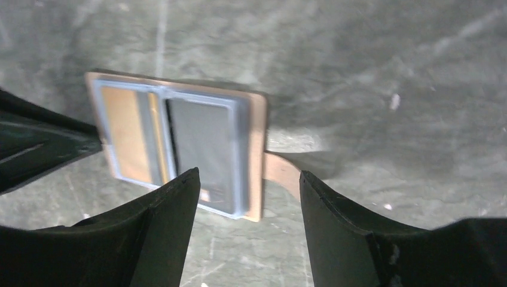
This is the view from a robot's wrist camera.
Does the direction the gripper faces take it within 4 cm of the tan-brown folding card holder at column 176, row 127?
Nope
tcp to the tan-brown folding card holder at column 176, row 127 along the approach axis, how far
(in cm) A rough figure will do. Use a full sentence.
Only counting the approach direction, the tan-brown folding card holder at column 176, row 127 is forward of the fingertip plane by 5 cm.
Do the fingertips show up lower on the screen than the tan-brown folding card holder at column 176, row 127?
Yep.
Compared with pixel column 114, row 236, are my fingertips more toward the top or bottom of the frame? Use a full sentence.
The fingertips are nearer the top of the frame than pixel column 114, row 236.
